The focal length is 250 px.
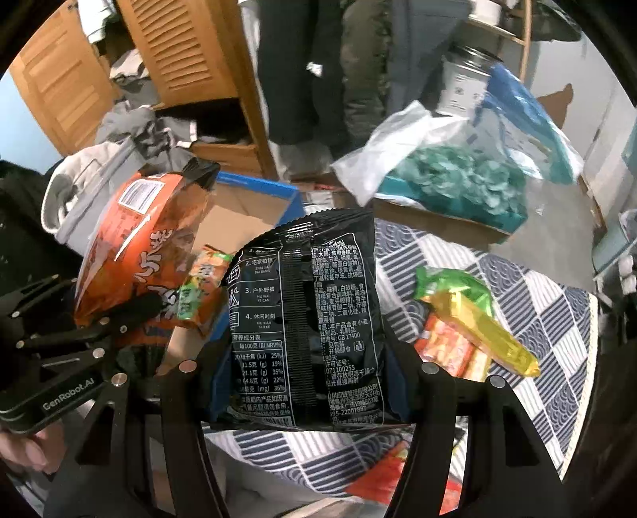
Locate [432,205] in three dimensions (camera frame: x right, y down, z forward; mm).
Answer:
(249, -105, 443)

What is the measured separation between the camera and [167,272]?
13.3 centimetres

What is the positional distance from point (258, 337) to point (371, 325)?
0.04 meters

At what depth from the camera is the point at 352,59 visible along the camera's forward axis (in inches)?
13.05

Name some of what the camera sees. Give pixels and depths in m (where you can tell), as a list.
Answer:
- yellow-green packet [473,314]: 0.228 m
- box [243,207]: 0.408 m
- orange bag [135,247]: 0.111 m
- patterned tablecloth [537,303]
- black snack bag [306,318]: 0.094 m

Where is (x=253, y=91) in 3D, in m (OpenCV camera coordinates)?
(-0.171, -0.515, 0.619)

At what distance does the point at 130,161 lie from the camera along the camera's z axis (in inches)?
20.09

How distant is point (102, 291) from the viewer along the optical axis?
0.352ft

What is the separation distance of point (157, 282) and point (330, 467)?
0.29m

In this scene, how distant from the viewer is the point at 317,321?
94 mm

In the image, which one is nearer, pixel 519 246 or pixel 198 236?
pixel 198 236

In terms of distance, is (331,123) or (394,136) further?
(331,123)

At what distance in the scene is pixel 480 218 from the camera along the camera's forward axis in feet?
1.36

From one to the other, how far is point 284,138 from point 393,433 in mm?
621

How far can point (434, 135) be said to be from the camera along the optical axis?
429mm

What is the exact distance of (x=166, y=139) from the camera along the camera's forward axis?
810 mm

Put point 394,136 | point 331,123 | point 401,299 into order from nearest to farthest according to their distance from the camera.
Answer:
point 401,299
point 394,136
point 331,123

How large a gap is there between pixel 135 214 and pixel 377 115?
1.558ft
